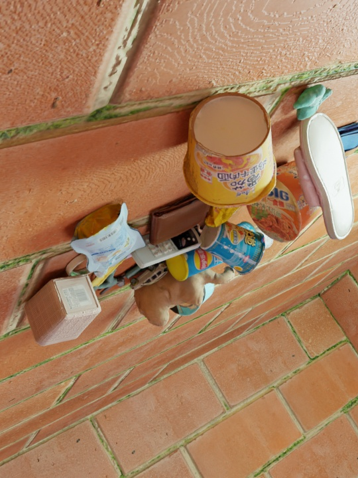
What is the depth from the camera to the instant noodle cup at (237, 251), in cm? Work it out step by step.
Edges: (203, 229), (261, 258)
True size across the view ~ 13.3 cm
Size in pixels = sqrt((261 - 203)**2 + (258 - 229)**2) = 65 px
Focal length ~ 610 px
Depth = focal length * true size / size in pixels = 610 * 13.3 / 65 = 124.8 cm
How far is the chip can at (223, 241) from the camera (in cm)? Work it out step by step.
Edges: (166, 260), (263, 251)
True size across the view ~ 21.1 cm
Size in pixels = sqrt((263 - 166)**2 + (260 - 251)**2) = 97 px
Depth = focal length * true size / size in pixels = 610 * 21.1 / 97 = 132.7 cm
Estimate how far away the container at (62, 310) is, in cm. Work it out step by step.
Edges: (28, 321), (97, 297)
True size across the view ~ 13.1 cm
Size in pixels = sqrt((97 - 28)**2 + (321 - 297)**2) = 73 px
Depth = focal length * true size / size in pixels = 610 * 13.1 / 73 = 109.5 cm
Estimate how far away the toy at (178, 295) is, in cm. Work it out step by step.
Edges: (143, 316), (228, 267)
True size across the view ~ 21.4 cm
Size in pixels = sqrt((228 - 143)**2 + (316 - 267)**2) = 98 px
Depth = focal length * true size / size in pixels = 610 * 21.4 / 98 = 133.2 cm
